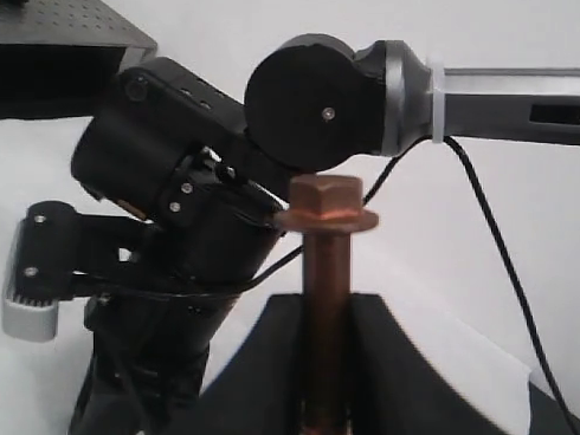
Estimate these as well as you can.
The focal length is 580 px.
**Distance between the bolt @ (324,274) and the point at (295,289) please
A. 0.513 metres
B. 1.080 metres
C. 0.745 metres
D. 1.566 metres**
A. 0.513 metres

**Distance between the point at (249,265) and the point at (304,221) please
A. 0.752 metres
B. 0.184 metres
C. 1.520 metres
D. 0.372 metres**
B. 0.184 metres

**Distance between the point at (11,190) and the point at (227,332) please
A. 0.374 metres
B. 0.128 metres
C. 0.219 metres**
C. 0.219 metres

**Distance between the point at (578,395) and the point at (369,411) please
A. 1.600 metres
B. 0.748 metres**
B. 0.748 metres

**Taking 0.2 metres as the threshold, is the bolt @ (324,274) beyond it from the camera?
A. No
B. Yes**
A. No

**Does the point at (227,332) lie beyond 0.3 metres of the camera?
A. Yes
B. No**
A. Yes

